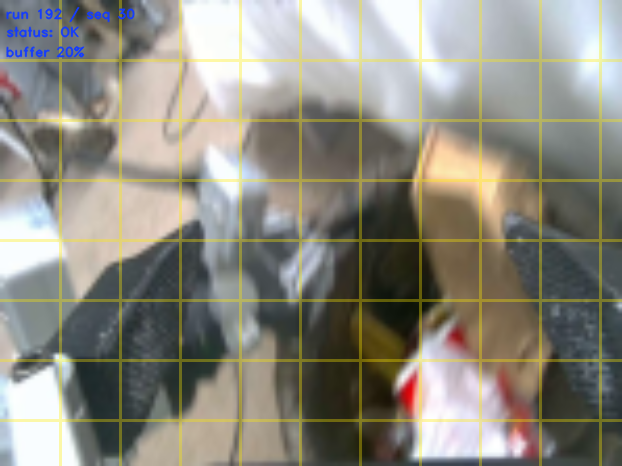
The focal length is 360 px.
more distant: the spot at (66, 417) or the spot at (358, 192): The spot at (358, 192).
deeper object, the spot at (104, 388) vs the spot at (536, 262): The spot at (536, 262).
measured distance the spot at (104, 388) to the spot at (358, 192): 23.9 cm.
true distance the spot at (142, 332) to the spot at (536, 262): 10.7 cm.
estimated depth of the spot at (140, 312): 8.6 cm.
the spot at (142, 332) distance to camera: 8.8 cm.
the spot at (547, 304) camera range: 9.9 cm.
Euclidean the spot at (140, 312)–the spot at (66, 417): 2.3 cm.
